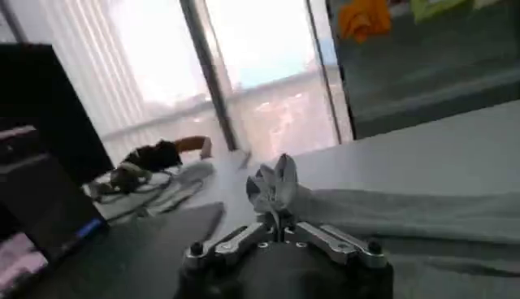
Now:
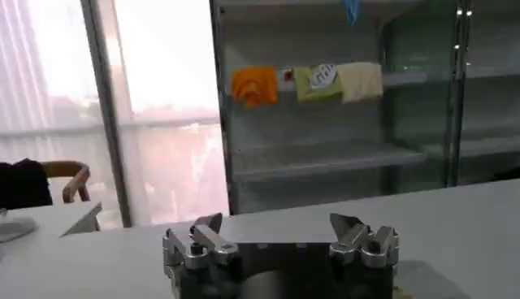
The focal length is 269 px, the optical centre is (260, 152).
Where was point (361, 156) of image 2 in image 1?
[501, 71]
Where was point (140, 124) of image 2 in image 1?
[240, 95]
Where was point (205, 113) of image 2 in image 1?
[300, 71]
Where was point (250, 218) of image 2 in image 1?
[414, 130]
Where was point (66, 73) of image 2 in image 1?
[174, 61]
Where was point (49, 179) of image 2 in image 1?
[180, 154]
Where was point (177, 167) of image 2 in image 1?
[282, 128]
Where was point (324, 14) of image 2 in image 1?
out of view
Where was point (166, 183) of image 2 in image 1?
[274, 145]
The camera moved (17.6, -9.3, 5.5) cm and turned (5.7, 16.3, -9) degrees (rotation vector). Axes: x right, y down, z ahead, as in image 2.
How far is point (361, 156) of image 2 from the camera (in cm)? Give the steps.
In image 1: (501, 71)
Lens distortion: small
Without the rotation = (501, 71) rotated by (-5.7, -16.3, 9) degrees = (392, 137)
Parallax in x = 392 − 361 = 31 px
Pixels from centre = 392 − 260 = 132 px
Depth = (focal length × move right − pixels from centre × move ahead) ÷ parallax = (269 × 17.6 − 132 × 5.5) ÷ 31 = (4734.4 − 726) ÷ 31 = 4008.4 ÷ 31 = 129.3 cm
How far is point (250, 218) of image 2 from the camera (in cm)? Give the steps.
In image 1: (414, 130)
Lens distortion: small
Without the rotation = (414, 130) rotated by (-5.7, -16.3, 9) degrees = (324, 174)
Parallax in x = 324 − 250 = 74 px
Pixels from centre = 324 − 260 = 64 px
Depth = (focal length × move right − pixels from centre × move ahead) ÷ parallax = (269 × 17.6 − 64 × 5.5) ÷ 74 = (4734.4 − 352) ÷ 74 = 4382.4 ÷ 74 = 59.2 cm
